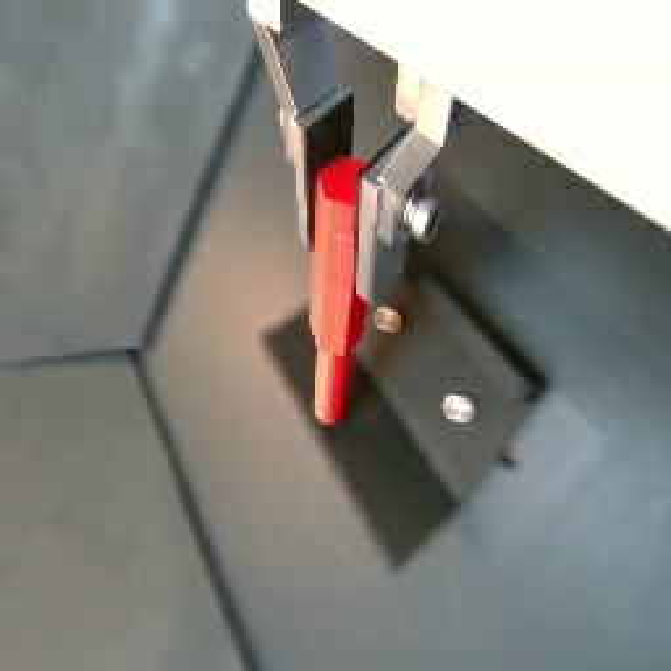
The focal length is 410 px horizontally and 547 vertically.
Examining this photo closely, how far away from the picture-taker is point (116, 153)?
0.330 meters

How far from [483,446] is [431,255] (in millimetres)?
76

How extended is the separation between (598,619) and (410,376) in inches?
4.23

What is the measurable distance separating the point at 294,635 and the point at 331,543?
0.184ft

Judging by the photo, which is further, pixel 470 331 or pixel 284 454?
pixel 284 454

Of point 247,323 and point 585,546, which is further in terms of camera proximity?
point 247,323

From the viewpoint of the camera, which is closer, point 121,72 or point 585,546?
point 585,546

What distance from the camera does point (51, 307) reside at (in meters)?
0.375

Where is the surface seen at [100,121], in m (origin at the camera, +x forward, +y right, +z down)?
(0.323, -0.181, -0.128)

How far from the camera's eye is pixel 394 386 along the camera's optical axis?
0.216 m

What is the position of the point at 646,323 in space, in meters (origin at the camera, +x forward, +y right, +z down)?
(0.158, 0.124, -0.003)

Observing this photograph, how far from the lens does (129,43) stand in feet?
1.002

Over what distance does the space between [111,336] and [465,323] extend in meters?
0.344

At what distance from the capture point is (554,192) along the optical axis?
0.590 ft

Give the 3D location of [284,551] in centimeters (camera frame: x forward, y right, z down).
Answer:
(26.7, -2.9, 10.6)

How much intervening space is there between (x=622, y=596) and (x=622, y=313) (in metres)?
0.083

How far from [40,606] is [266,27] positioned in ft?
1.117

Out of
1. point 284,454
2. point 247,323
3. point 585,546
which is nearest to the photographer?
point 585,546

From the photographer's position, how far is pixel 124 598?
296 mm

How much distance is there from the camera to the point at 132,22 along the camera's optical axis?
301 millimetres

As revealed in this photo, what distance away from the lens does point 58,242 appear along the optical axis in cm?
35.6

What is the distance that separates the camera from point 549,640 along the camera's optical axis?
0.563 feet

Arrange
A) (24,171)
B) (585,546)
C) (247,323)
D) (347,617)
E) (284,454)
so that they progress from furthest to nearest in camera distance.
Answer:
(24,171), (247,323), (284,454), (347,617), (585,546)
